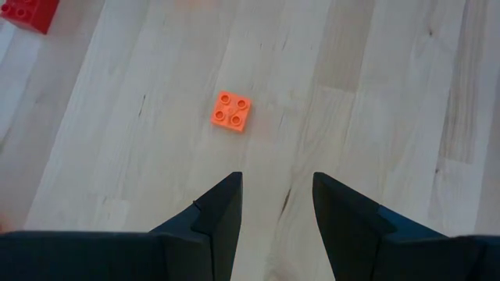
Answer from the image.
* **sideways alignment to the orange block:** Left 2.8 centimeters
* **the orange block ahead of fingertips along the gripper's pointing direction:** 13.8 centimeters
